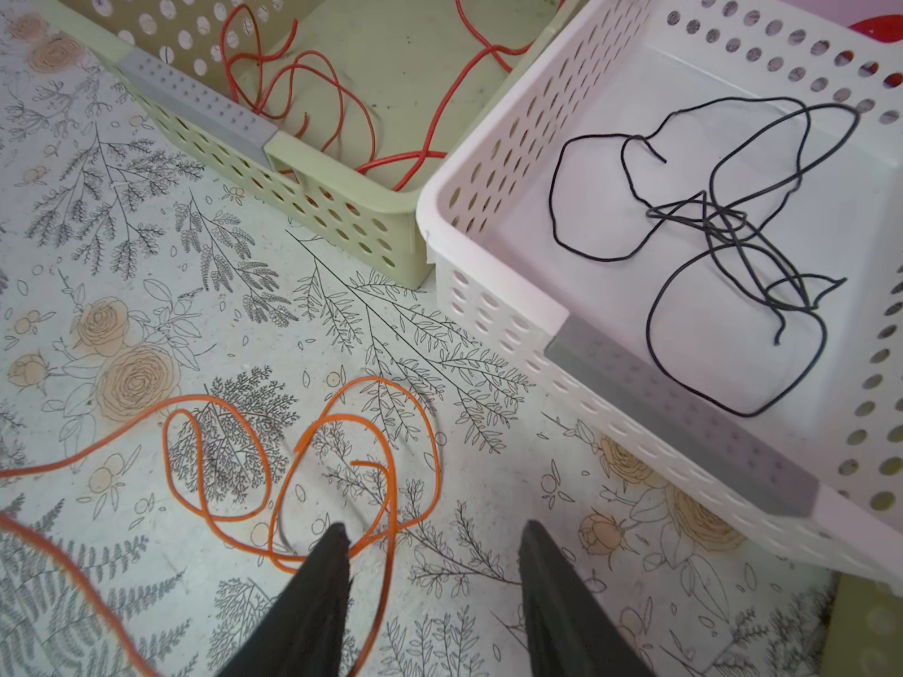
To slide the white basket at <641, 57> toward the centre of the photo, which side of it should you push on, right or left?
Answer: Right.
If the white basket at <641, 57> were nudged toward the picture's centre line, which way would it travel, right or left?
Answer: Left.
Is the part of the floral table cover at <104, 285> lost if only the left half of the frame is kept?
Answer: No.
